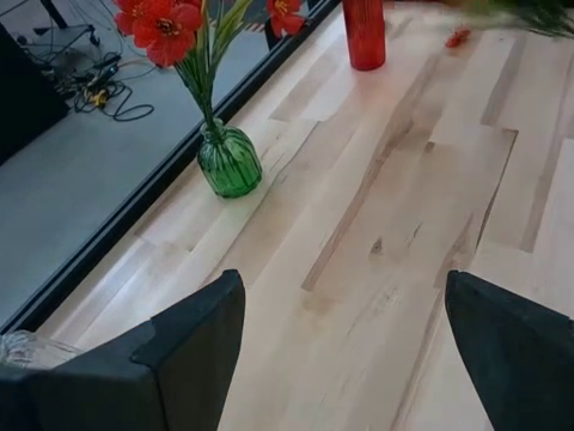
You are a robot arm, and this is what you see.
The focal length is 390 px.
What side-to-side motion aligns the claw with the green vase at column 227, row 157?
0.10 meters left
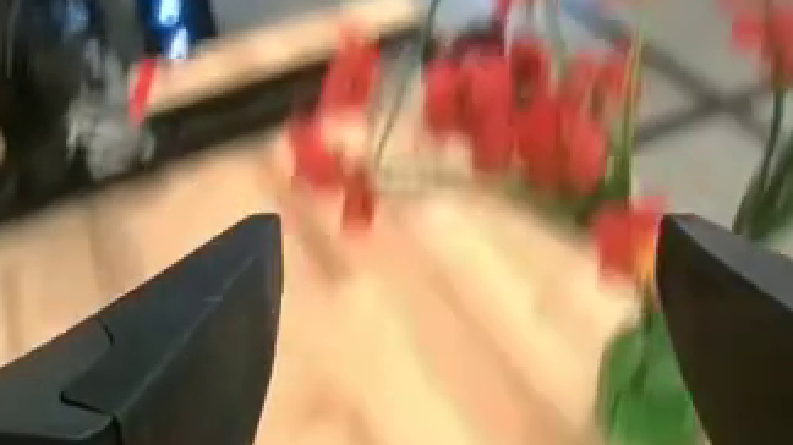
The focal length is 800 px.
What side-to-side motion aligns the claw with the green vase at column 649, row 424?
0.11 meters right
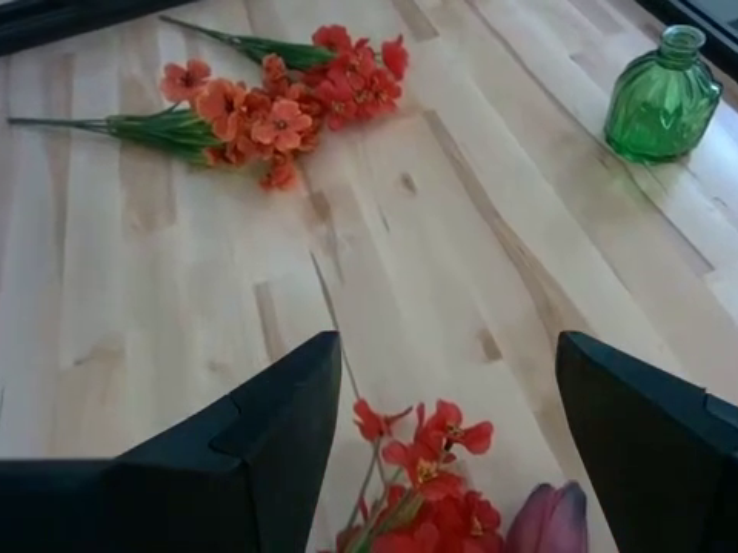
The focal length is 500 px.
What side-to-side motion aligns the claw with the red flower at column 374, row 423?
0.03 meters left
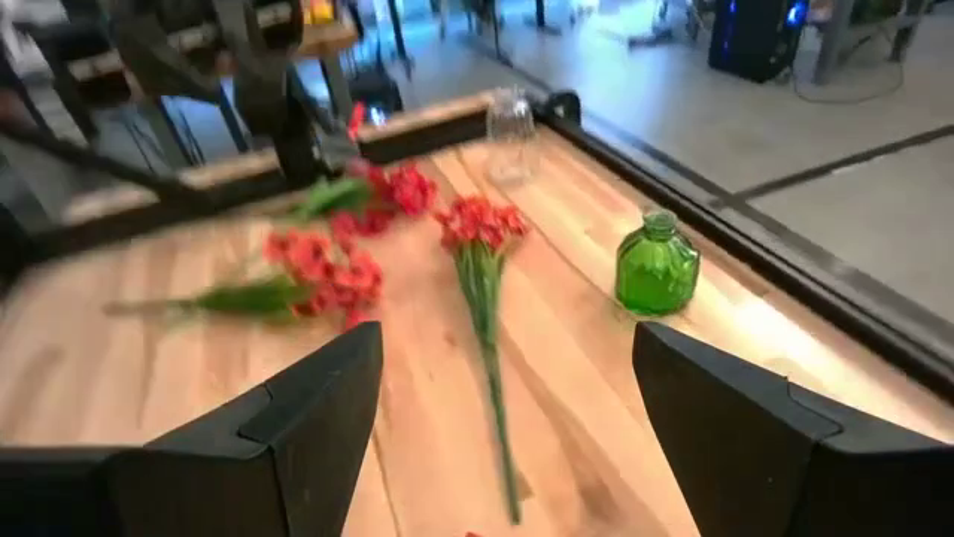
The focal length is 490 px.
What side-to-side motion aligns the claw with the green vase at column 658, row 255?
0.12 meters right
